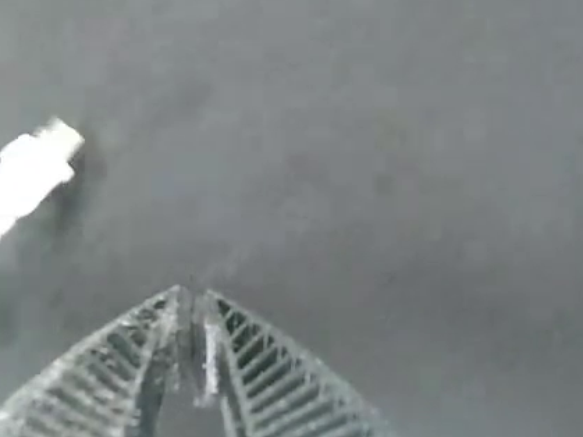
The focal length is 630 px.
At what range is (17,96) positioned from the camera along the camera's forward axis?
0.22 metres

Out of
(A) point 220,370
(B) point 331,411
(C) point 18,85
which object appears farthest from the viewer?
(C) point 18,85

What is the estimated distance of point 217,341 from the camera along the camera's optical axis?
115 mm

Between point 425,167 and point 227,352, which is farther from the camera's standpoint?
point 425,167

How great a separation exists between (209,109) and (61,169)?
58 mm

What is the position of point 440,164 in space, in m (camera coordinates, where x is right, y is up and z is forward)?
(0.054, 0.020, 0.236)

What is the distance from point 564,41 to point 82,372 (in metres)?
0.21

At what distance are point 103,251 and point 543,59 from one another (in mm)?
173

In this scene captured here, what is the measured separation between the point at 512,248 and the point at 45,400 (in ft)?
0.63

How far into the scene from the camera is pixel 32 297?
0.23 meters

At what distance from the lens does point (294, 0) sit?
0.23m

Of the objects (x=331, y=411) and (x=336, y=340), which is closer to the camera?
(x=331, y=411)

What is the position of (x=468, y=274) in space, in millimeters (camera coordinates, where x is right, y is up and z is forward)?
(65, -21, 241)

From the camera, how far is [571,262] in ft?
0.80

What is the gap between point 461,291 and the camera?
242 millimetres

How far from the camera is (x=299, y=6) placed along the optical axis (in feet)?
0.74

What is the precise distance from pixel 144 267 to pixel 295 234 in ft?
0.19

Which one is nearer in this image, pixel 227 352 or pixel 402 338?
pixel 227 352

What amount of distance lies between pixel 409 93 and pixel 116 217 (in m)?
0.12

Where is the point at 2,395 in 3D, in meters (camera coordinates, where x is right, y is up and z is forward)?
(-0.110, -0.068, 0.234)

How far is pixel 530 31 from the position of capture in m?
0.23

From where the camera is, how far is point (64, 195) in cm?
22.8

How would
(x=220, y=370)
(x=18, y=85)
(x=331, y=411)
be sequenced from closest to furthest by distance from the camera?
(x=331, y=411) → (x=220, y=370) → (x=18, y=85)
